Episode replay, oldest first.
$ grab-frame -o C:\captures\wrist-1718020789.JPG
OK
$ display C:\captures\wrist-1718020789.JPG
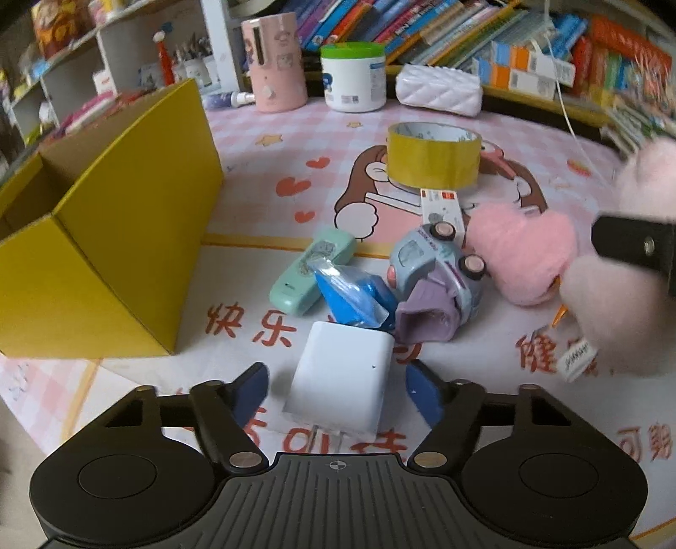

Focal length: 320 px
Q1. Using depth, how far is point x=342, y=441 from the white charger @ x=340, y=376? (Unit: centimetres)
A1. around 3.7 centimeters

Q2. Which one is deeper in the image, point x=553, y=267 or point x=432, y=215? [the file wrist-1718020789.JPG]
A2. point x=432, y=215

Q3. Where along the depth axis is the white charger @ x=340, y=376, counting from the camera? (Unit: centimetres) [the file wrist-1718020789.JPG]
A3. around 14.2 centimeters

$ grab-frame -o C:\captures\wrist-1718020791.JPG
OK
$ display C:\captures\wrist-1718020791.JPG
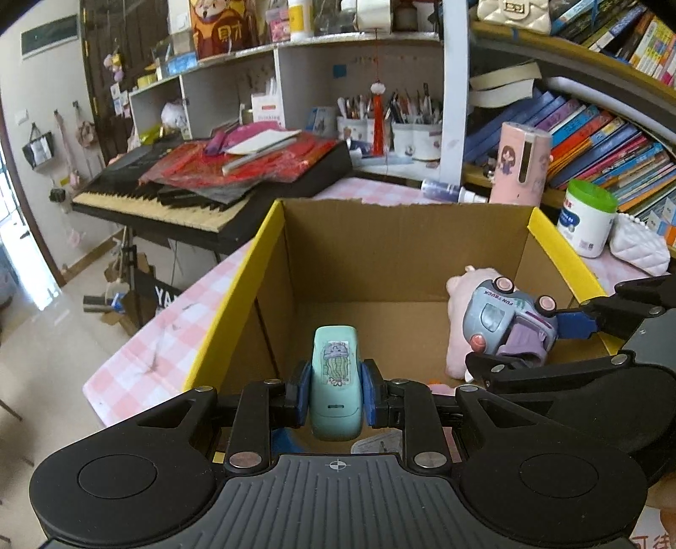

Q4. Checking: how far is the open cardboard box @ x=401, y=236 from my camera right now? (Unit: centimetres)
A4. around 27.7 centimeters

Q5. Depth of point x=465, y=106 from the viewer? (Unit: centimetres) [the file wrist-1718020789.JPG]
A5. around 36.3 centimeters

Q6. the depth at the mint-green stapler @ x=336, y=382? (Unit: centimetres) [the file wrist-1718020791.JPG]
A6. around 13.9 centimeters

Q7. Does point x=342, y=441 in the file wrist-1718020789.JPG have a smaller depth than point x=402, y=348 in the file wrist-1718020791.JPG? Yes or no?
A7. yes

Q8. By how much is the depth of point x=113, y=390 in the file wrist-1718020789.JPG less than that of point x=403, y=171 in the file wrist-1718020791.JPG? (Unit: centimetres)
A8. 48.0 centimeters

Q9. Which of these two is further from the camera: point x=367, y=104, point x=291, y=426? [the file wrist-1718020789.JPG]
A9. point x=367, y=104

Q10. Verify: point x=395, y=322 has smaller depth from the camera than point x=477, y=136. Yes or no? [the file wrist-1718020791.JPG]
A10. yes

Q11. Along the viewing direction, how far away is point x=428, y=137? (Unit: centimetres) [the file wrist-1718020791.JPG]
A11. around 66.1 centimeters

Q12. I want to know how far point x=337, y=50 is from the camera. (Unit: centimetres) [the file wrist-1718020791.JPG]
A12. around 71.6 centimeters

